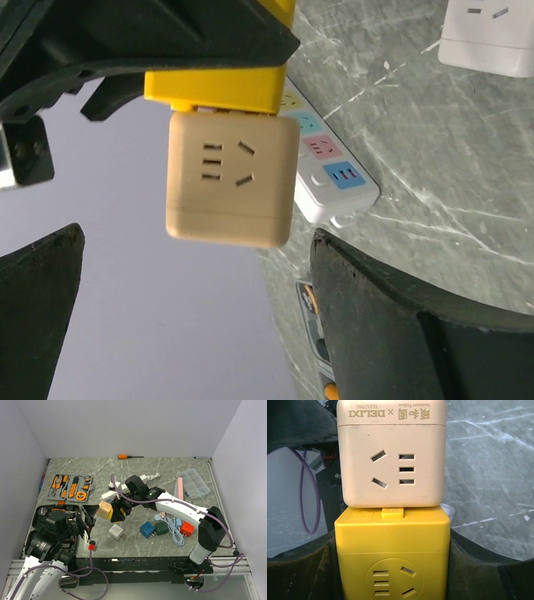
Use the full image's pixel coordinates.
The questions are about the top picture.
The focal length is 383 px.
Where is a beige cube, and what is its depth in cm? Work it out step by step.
Location: (232, 178)
Endpoints: (225, 242), (236, 111)
Size in the image = sqrt((236 - 225)**2 + (242 - 111)**2) = 131 px
True size ~ 5.7 cm
Depth = focal length * true size / size in the image = 383 * 5.7 / 131 = 16.7 cm
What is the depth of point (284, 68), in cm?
15.7
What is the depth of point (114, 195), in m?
0.700
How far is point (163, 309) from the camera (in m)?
0.688
